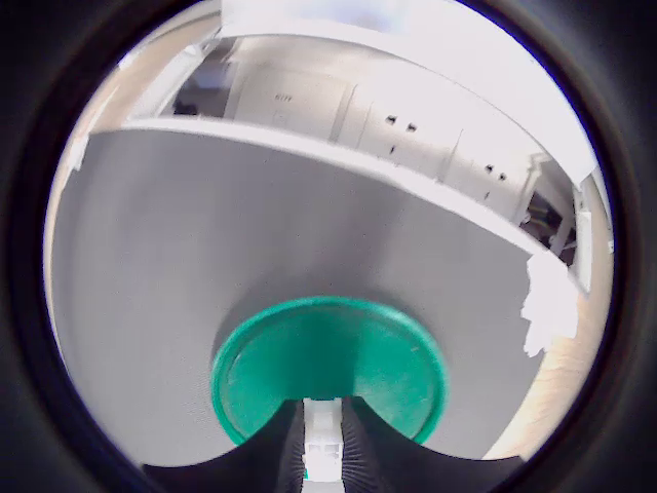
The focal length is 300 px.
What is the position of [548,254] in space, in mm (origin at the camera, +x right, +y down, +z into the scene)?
(106, 0, 96)

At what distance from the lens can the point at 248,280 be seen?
3.51 inches

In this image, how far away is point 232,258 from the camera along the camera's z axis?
0.293 feet

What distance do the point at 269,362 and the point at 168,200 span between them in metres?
0.068

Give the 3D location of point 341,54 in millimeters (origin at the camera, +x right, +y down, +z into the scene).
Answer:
(5, -107, 115)

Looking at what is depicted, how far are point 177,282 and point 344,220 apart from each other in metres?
0.062

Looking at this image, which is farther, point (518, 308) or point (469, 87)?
point (469, 87)

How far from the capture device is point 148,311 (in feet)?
0.282

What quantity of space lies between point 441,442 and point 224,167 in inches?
5.64

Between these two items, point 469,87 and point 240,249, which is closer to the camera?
point 240,249

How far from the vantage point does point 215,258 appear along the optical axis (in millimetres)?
89

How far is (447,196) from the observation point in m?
0.095

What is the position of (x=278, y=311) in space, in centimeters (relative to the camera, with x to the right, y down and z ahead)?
(-1.5, 1.7, 8.3)

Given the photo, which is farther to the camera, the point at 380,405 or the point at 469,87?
the point at 469,87

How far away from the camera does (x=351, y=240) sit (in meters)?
0.091

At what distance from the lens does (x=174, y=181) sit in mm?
90

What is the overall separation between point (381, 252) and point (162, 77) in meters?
0.166

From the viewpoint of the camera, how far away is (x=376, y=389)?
87mm

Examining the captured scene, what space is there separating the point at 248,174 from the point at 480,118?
0.412ft

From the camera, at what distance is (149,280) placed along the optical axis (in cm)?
8.7

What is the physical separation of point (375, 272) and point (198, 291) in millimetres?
59
